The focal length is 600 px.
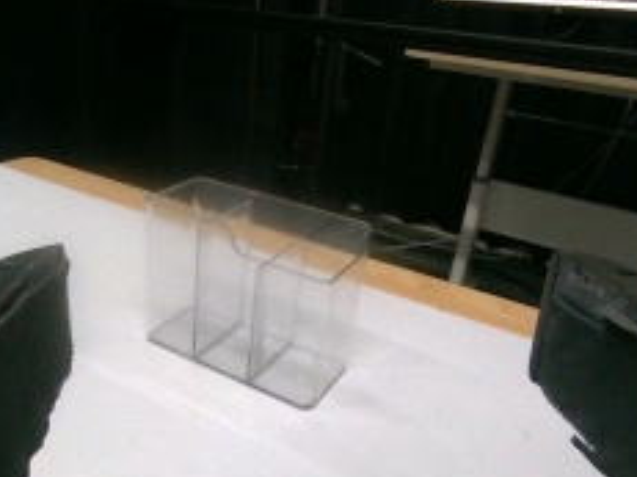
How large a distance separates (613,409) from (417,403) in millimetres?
300

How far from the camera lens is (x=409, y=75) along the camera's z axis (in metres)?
2.058

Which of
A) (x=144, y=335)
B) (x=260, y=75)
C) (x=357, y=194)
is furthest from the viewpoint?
(x=357, y=194)

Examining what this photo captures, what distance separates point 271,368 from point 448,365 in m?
0.133

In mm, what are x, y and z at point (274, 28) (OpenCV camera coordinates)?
(-92, -424, 1219)

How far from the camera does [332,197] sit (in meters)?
2.013

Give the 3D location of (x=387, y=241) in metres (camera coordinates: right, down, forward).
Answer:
(0.239, 0.011, 2.194)

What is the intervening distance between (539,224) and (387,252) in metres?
0.553

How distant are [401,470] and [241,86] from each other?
1.291m

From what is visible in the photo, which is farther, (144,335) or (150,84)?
(150,84)

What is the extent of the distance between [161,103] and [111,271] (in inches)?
41.67

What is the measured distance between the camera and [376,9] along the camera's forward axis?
5.934ft

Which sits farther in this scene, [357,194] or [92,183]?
[357,194]

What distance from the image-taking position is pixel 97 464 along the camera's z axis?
28.7 centimetres

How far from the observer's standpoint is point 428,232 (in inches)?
87.17

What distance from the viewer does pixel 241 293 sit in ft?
1.125

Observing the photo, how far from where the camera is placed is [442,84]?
202.5cm

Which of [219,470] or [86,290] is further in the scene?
[86,290]

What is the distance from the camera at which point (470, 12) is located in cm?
170.6

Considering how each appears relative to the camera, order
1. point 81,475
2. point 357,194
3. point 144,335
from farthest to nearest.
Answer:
1. point 357,194
2. point 144,335
3. point 81,475

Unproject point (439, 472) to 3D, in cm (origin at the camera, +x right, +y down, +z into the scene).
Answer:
(6.3, 12.3, 32.2)

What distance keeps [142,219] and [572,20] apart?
135.8cm

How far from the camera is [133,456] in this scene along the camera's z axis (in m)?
0.296
